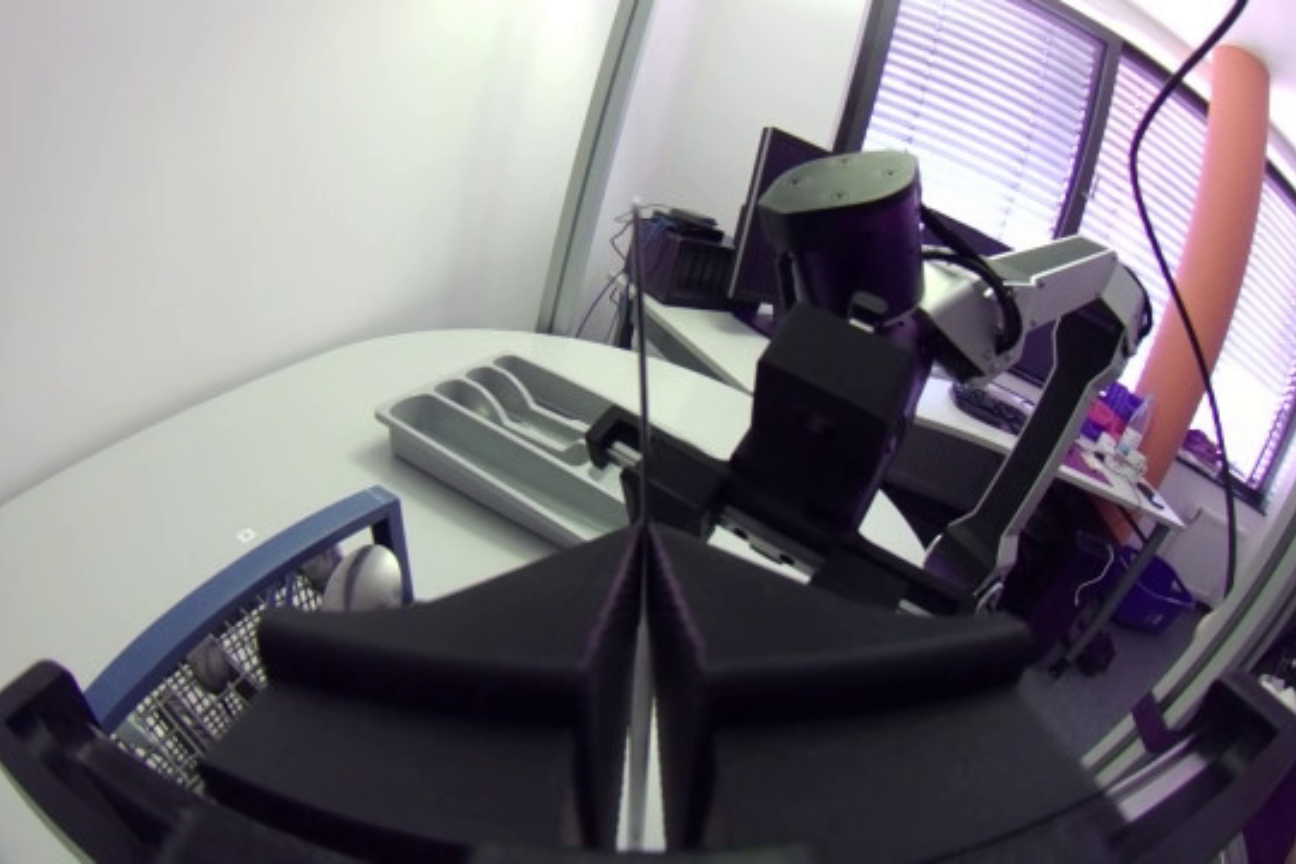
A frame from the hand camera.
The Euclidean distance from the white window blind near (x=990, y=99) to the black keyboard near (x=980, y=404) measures 147.3 centimeters.
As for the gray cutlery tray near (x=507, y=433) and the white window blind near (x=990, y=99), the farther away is the white window blind.
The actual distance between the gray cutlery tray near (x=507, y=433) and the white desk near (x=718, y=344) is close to 79.5 centimeters.
